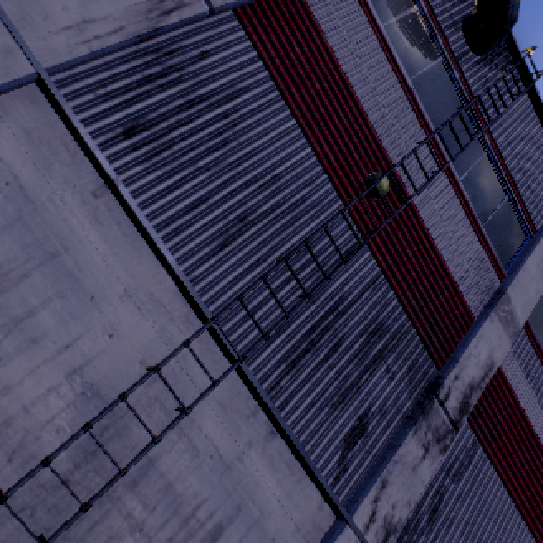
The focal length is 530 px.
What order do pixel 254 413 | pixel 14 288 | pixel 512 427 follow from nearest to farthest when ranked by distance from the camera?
pixel 14 288
pixel 254 413
pixel 512 427

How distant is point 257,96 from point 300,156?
1108 mm

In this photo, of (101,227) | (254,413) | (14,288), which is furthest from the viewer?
(254,413)

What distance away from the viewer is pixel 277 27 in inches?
320

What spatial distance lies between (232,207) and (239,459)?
3.33m

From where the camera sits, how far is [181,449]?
697 cm

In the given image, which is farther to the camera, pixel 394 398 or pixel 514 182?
pixel 514 182

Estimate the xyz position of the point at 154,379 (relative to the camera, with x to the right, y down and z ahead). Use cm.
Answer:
(-133, 124, 685)

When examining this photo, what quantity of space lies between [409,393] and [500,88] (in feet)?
24.3

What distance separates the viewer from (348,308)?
8488 mm

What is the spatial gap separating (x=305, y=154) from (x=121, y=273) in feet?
10.9

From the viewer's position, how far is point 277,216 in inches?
311

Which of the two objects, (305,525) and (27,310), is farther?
(305,525)

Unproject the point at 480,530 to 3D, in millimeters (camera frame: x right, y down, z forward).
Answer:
(3888, 4696, 9770)

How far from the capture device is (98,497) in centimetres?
618

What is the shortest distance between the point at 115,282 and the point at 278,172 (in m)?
2.82

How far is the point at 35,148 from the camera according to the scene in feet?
20.7

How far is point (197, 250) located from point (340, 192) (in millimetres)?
2668

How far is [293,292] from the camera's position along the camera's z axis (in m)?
7.97

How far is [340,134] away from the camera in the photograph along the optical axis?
8.66m

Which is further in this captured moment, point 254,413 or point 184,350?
point 254,413

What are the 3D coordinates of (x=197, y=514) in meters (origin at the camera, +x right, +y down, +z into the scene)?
(-0.82, 2.89, 7.04)

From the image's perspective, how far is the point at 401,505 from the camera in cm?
851
